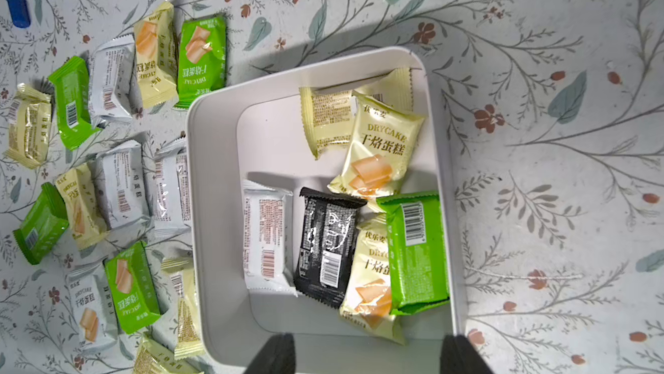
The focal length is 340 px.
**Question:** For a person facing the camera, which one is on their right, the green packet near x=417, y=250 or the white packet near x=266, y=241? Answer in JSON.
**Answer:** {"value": "the white packet"}

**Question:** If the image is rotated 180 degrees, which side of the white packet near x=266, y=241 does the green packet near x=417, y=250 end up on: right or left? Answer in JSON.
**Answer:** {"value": "left"}

